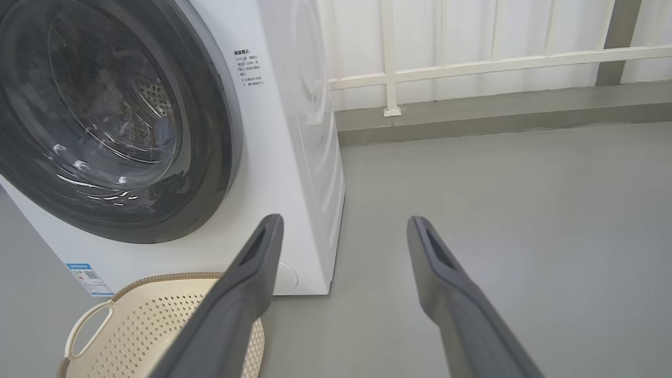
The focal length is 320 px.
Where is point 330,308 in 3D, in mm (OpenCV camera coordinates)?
(-10, 232, 622)

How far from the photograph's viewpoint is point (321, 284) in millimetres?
607

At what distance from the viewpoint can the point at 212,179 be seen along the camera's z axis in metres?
0.449

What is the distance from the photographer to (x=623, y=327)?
1.622 feet

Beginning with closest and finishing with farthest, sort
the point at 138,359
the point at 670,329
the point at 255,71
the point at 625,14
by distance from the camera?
1. the point at 255,71
2. the point at 670,329
3. the point at 138,359
4. the point at 625,14

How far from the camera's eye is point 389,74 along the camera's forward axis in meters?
1.131

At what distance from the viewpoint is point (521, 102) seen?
3.875ft

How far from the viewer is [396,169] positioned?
104.1 cm

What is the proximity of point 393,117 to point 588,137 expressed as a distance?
66.2 centimetres

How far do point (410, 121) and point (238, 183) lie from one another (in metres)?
0.855

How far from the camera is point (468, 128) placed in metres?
1.158

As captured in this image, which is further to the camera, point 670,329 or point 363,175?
point 363,175

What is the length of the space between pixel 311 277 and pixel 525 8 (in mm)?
1146

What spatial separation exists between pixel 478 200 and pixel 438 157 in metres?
0.279

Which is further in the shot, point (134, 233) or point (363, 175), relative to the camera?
point (363, 175)

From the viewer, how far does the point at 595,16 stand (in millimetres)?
1028

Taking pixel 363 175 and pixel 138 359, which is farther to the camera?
pixel 363 175

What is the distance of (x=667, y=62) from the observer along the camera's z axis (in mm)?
1097

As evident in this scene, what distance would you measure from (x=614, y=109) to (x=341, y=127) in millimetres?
969

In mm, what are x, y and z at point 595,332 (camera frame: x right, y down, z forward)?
(414, 229, 498)

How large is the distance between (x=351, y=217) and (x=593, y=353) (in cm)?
54.8

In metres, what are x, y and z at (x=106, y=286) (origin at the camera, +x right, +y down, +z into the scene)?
(-0.506, 0.216, 0.691)

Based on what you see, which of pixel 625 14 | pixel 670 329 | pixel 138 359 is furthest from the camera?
pixel 625 14
